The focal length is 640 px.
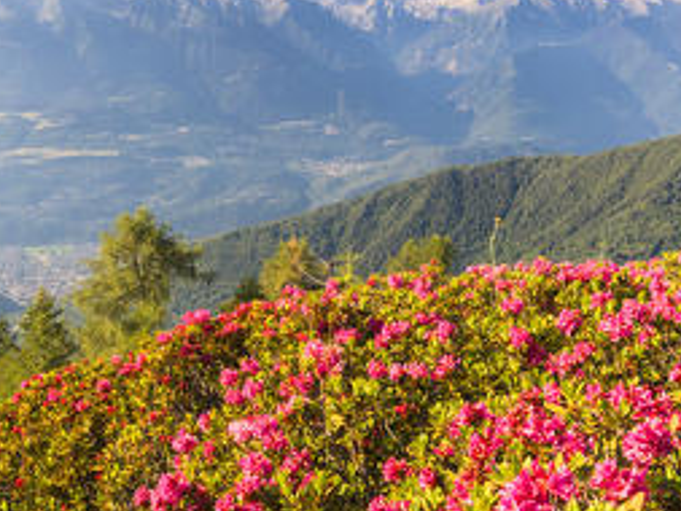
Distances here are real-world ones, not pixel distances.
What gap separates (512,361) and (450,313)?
64.1 inches

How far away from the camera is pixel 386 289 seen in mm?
9255

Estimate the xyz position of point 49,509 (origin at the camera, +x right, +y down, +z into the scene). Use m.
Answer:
(-3.29, 2.91, 6.53)

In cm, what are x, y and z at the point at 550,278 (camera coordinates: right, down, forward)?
(239, 35, 843)

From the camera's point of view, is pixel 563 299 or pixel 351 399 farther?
pixel 563 299

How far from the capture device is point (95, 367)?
30.3 ft

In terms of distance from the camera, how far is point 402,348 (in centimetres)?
726

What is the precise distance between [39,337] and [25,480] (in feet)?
92.8

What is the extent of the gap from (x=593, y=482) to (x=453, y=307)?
5.07m

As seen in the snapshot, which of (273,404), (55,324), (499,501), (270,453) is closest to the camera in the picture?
(499,501)

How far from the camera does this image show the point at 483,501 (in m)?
2.95

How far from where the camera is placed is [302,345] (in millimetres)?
7630

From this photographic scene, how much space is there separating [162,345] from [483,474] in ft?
19.4

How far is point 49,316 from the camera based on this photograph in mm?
33255

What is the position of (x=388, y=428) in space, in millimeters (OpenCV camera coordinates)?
(384, 1614, 5930)

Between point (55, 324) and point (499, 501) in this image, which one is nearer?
point (499, 501)

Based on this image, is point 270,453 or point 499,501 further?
point 270,453

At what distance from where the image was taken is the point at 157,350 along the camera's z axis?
857cm

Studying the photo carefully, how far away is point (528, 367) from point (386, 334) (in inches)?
58.5

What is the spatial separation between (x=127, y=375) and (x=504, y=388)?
191 inches

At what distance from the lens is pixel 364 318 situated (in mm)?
8410

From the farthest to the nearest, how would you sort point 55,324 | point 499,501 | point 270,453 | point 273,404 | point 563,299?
1. point 55,324
2. point 563,299
3. point 273,404
4. point 270,453
5. point 499,501

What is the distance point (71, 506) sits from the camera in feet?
21.8
